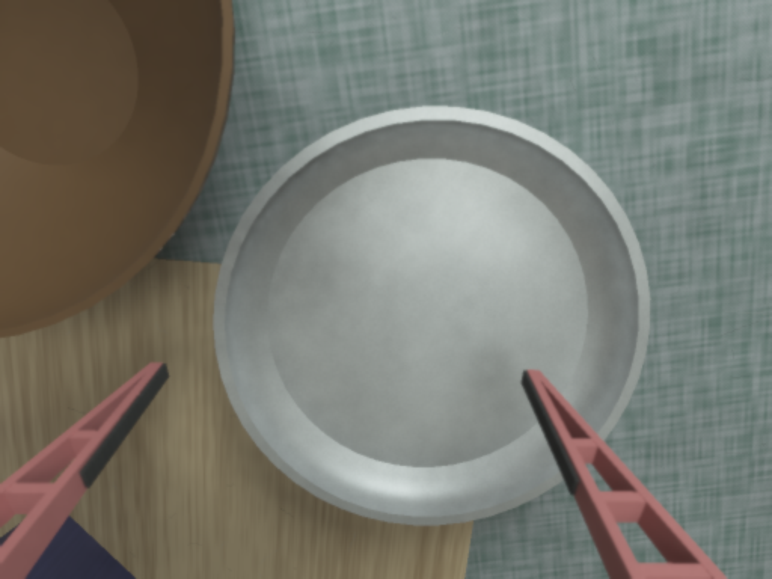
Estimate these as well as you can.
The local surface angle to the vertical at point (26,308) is 27 degrees.
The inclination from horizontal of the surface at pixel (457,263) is 0 degrees.
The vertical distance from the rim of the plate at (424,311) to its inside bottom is 0.015 meters.
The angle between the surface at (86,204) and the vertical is 53 degrees.
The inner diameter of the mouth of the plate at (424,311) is 0.145 meters.
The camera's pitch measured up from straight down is 12 degrees.
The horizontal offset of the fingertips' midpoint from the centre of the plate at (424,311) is 0.029 meters.
